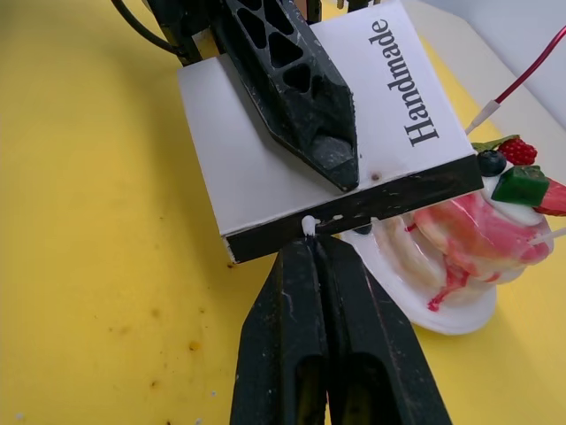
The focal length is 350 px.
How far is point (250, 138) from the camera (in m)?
0.112
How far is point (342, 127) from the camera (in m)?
0.105
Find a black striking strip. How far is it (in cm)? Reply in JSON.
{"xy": [448, 181], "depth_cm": 10.7}
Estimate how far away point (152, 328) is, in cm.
14.0
